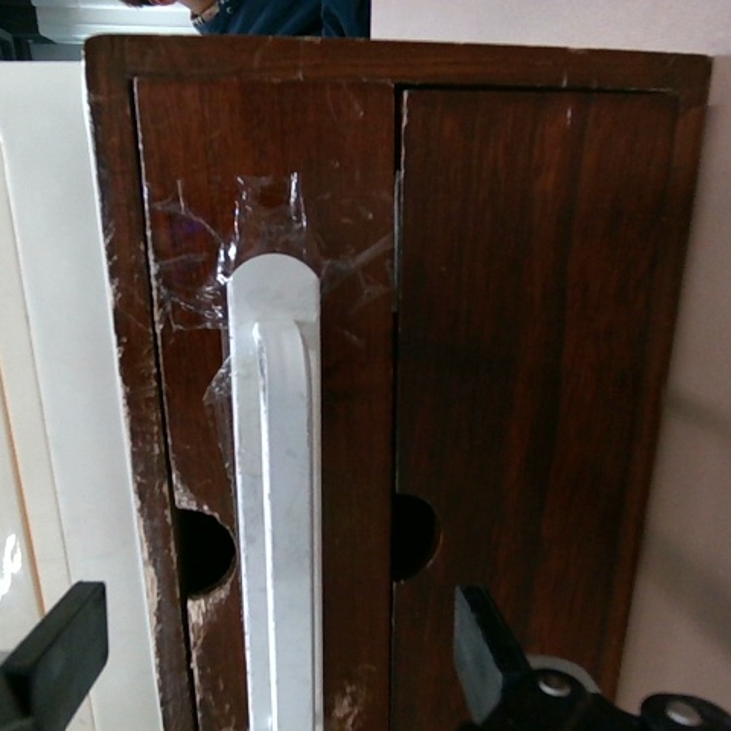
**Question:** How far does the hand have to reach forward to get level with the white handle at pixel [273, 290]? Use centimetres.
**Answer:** About 4 cm.

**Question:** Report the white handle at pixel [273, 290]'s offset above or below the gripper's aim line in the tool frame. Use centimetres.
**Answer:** Up by 7 cm.

